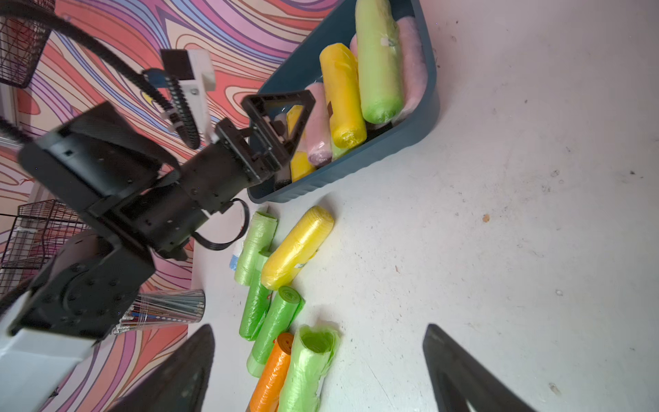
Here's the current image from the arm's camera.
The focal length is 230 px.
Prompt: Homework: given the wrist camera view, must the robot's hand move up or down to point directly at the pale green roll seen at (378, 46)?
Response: up

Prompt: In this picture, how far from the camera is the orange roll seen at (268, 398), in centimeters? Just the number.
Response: 35.7

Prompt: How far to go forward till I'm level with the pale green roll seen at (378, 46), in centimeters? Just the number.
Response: 25.4

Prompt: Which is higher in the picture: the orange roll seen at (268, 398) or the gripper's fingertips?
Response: the gripper's fingertips

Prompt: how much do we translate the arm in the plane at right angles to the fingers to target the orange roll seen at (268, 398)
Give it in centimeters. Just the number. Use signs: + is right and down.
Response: [-7.8, 32.1]

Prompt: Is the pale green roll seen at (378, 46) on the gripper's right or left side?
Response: right

